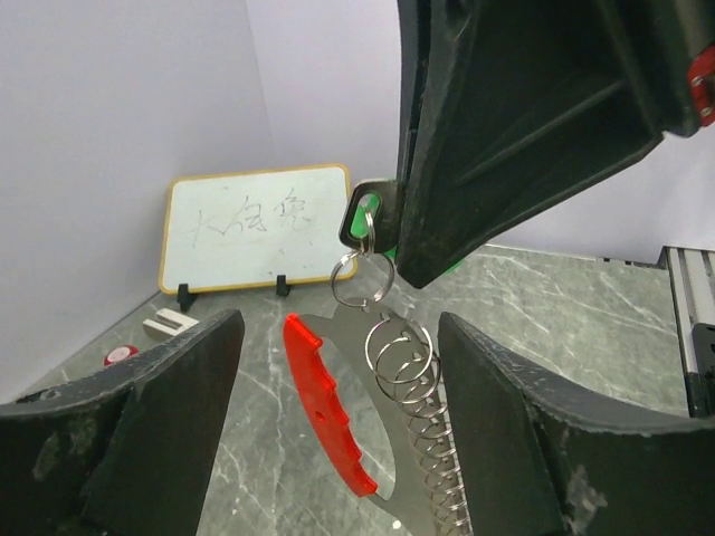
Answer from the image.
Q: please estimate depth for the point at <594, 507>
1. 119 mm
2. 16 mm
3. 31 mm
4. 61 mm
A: 4
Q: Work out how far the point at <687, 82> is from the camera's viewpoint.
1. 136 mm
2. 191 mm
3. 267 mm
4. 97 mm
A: 4
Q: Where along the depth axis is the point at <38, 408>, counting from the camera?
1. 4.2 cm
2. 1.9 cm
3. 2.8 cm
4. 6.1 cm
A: 4
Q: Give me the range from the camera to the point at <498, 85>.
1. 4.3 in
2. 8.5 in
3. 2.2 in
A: 1
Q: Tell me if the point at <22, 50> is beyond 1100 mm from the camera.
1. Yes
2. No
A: 2
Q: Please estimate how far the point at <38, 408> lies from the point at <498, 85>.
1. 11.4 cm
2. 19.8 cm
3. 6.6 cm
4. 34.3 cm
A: 1
